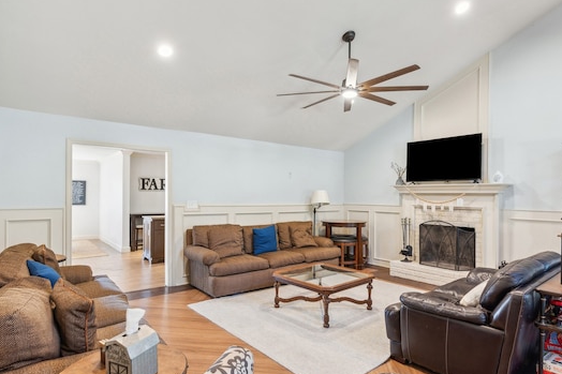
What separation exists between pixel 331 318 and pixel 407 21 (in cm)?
357

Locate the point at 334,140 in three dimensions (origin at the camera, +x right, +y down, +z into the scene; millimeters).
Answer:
(1060, -908, 6447)

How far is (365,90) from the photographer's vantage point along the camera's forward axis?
3.47 metres

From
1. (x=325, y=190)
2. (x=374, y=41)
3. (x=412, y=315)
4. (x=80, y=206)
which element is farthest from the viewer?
(x=80, y=206)

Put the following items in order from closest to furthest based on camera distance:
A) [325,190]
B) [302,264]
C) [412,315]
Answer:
[412,315] < [302,264] < [325,190]

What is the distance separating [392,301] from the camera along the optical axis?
4.07 metres

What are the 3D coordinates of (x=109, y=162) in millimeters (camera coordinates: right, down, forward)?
(-4807, -680, 9190)

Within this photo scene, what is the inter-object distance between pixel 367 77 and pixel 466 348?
3643mm

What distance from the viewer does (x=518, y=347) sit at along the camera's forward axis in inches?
80.7

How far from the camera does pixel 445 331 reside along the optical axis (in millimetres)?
2300

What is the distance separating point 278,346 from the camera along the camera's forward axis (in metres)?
2.86

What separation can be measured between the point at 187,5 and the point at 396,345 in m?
3.56

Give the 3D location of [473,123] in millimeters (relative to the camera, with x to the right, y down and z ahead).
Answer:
(3044, -993, 5101)

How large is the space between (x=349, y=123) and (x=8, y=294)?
17.4 ft

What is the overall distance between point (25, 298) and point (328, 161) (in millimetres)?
5900

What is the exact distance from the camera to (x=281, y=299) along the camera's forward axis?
151 inches

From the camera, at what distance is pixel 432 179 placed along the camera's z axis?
5.31 meters

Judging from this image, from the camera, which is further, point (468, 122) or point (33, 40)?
point (468, 122)

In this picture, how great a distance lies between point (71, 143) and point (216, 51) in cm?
223

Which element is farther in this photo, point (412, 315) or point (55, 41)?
point (55, 41)

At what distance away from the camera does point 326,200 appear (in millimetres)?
6151

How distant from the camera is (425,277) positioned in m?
5.14

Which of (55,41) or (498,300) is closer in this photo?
(498,300)
